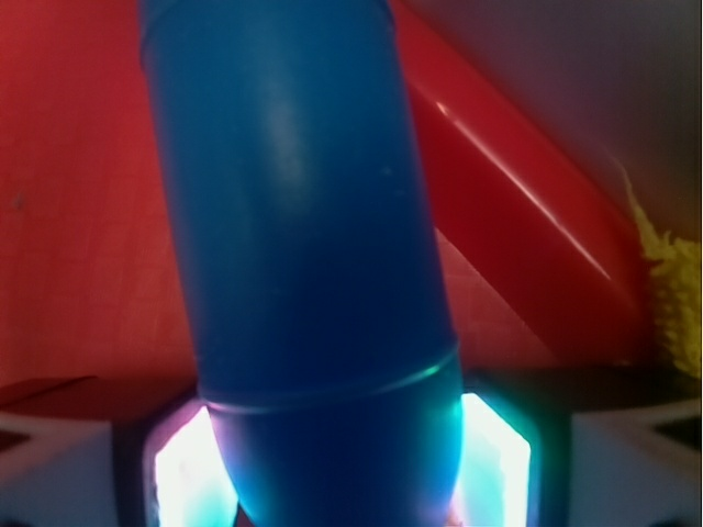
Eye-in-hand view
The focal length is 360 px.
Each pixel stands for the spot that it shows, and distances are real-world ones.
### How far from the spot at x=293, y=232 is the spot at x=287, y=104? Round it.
2cm.

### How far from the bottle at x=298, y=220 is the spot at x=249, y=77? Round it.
2cm.

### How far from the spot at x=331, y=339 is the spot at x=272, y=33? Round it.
5cm.

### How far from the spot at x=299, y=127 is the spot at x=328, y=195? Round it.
1cm.

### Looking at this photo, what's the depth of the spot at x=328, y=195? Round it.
5cm.

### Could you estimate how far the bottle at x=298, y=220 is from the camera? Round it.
5cm.

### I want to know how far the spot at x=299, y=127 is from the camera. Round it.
5cm.

